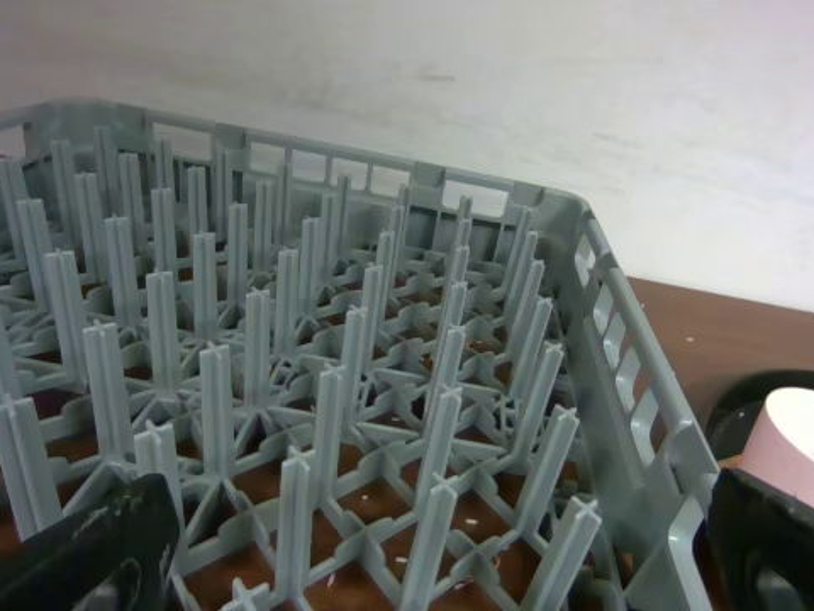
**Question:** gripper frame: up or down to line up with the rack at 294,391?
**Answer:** down

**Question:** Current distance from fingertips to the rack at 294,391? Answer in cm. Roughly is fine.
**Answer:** 27 centimeters

